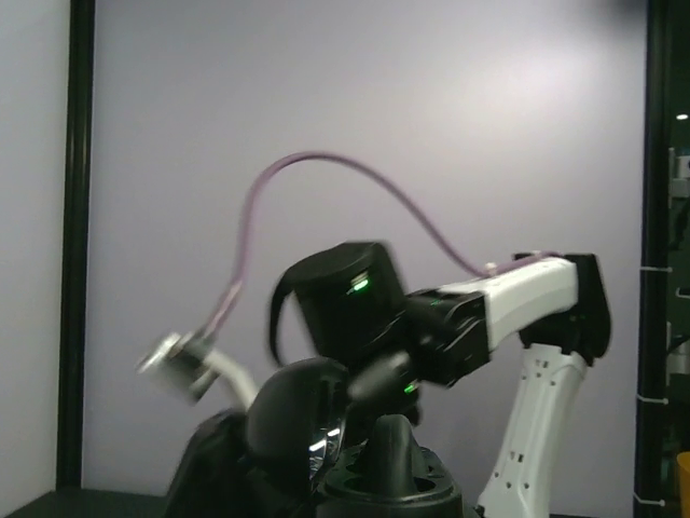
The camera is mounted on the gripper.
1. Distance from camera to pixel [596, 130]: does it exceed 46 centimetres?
Yes.
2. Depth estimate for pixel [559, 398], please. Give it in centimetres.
46.5 centimetres.
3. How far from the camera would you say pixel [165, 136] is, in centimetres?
88.5 centimetres.
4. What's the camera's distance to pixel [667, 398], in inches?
26.7 inches.
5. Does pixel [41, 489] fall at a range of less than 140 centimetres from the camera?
Yes.
